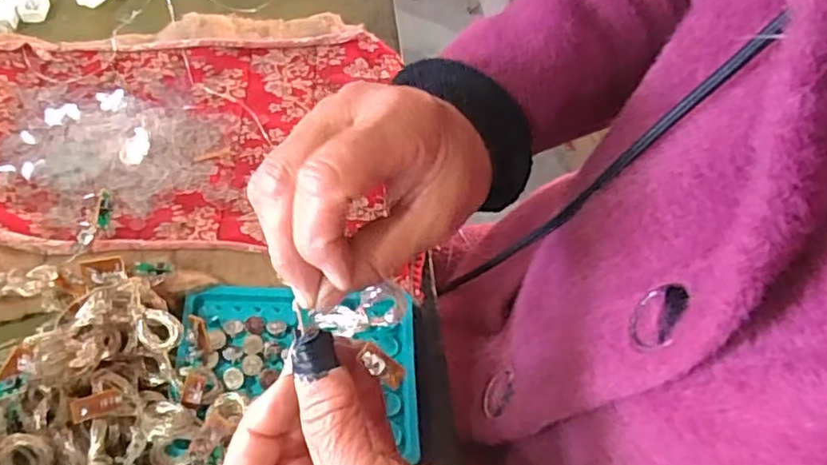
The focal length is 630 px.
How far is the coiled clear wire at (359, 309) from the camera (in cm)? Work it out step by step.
Endpoints: (311, 323), (408, 300)
True size ≈ 4.6 cm
Size in pixels = sqrt((408 - 311)^2 + (323 - 300)^2) = 100 px
Distance = focal length * true size / size in pixels = 630 * 4.6 / 100 = 29.0 cm
